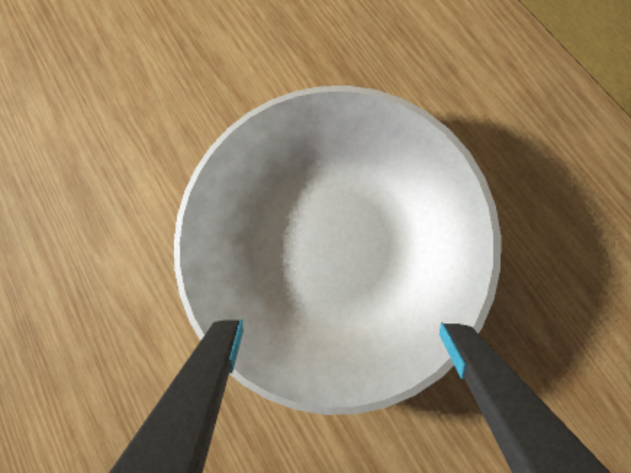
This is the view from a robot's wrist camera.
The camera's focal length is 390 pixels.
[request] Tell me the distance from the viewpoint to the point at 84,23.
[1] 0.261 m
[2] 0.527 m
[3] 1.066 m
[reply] 1
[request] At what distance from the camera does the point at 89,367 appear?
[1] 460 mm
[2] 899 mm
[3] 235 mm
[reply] 3
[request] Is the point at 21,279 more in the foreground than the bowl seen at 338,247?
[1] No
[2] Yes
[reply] 1
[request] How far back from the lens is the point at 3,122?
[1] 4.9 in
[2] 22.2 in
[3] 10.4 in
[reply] 3
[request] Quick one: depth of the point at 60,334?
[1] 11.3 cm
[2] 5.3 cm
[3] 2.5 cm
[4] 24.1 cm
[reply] 4
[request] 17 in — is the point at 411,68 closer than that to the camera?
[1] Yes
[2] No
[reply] 1
